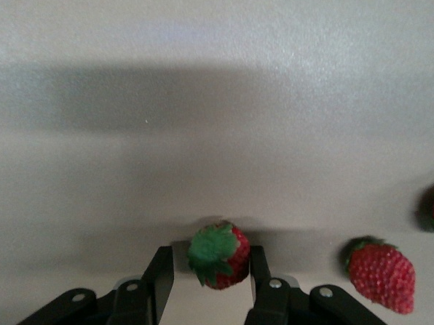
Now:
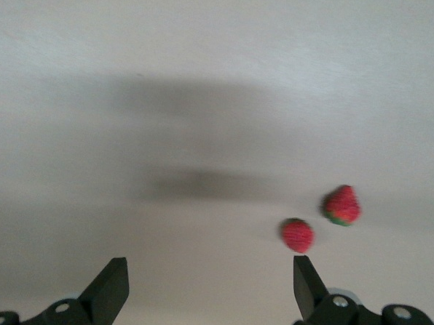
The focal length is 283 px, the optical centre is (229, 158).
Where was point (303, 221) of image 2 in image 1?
[382, 242]
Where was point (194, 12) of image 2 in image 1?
out of view
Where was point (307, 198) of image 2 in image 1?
[393, 199]
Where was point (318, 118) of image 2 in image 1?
[421, 30]
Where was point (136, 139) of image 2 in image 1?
[40, 105]
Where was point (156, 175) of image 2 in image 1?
[93, 178]
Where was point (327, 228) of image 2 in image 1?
[428, 251]
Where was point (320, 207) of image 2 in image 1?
[420, 212]
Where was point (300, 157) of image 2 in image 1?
[381, 118]
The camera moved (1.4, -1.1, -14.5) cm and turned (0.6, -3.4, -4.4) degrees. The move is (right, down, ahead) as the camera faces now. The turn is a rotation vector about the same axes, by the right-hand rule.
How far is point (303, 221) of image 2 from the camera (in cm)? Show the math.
Same point in image 1: (382, 242)
Lens distortion: small
With the camera's turn undone = (382, 242) rotated by (-0.6, 3.4, 4.4) degrees = (398, 261)
Parallax in x = 398 − 303 = 95 px
Pixels from centre = 398 − 229 = 169 px
Depth = (focal length × move right − pixels from centre × move ahead) / parallax = (283 × 1.4 − 169 × (-14.5)) / 95 = (396.2 − (-2450.5)) / 95 = 2846.7 / 95 = 30.0 cm
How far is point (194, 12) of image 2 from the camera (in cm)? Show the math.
Same point in image 1: out of view, so can't triangulate
Estimated depth ≈ 25.1 cm
